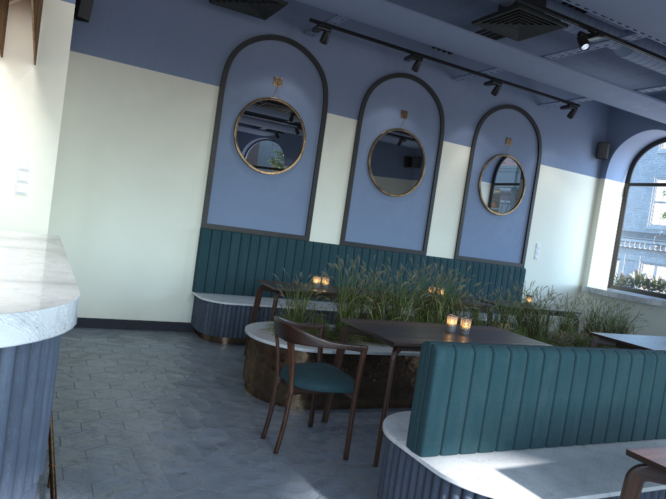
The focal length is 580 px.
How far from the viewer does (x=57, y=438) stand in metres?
3.22

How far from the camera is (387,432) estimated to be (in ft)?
9.12

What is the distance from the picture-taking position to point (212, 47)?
6.11 m

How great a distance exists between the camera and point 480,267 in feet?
26.3

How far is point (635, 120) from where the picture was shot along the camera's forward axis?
8550 mm

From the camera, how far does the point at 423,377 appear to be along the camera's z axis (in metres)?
2.56

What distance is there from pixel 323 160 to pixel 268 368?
10.5ft

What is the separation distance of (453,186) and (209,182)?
3320 mm

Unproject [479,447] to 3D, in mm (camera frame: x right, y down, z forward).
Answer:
(680, 921, 2673)

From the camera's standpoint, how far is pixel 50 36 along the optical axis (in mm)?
4030

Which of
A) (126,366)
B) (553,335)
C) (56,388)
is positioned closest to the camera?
(56,388)

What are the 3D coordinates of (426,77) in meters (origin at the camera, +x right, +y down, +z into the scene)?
(1.19, -2.20, 7.36)

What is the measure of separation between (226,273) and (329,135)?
2031 millimetres

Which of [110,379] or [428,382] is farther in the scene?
[110,379]

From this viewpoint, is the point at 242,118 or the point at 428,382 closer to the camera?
the point at 428,382

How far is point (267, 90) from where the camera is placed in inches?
253

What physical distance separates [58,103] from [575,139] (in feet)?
23.8

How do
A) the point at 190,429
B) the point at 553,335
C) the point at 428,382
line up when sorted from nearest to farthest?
1. the point at 428,382
2. the point at 190,429
3. the point at 553,335

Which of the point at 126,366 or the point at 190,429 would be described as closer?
the point at 190,429

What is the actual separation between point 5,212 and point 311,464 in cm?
271

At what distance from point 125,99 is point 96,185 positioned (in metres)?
0.91

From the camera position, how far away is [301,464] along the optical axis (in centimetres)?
334

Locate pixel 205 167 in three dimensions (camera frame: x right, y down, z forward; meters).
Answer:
(-1.38, -0.88, 6.21)
